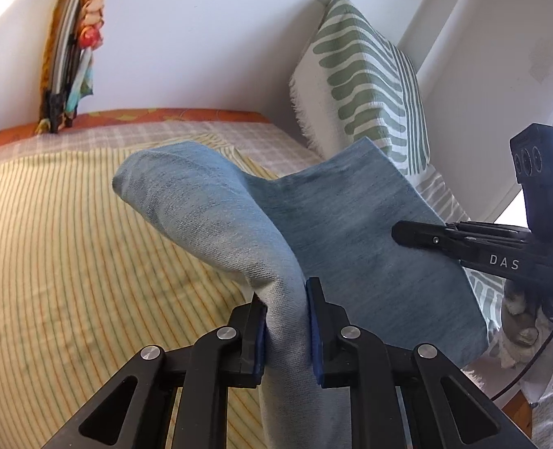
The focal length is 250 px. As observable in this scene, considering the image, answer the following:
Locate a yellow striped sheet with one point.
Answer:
(47, 275)

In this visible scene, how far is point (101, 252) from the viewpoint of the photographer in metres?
0.197

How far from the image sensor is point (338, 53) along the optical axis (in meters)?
0.464

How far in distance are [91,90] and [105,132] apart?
89 millimetres

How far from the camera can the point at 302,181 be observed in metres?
0.237

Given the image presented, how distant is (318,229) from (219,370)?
0.162 meters

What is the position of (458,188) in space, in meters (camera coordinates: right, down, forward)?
(0.940, -0.182, 1.045)

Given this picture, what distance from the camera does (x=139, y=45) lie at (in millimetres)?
320

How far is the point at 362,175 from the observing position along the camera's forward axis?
220 mm

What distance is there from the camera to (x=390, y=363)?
63mm

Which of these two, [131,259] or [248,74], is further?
[248,74]

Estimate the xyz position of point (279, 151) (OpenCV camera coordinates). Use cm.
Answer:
(0.6, -14.9, 49.9)

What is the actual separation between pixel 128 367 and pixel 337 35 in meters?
0.647

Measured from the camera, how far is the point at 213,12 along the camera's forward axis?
0.353 metres

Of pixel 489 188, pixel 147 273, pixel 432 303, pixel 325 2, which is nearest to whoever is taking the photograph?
pixel 432 303

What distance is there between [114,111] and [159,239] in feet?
1.107

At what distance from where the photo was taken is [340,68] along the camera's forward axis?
476 millimetres

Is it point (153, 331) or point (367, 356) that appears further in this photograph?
point (153, 331)
